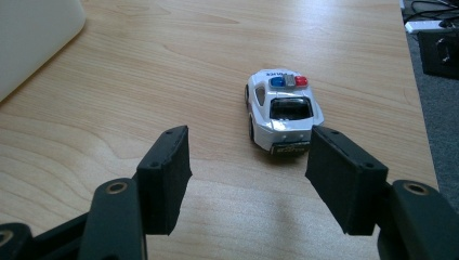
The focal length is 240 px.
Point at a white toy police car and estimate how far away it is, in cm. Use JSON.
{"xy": [283, 105], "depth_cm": 13.2}
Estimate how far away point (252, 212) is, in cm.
12.9
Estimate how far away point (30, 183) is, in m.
0.141
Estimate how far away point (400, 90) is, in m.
0.175
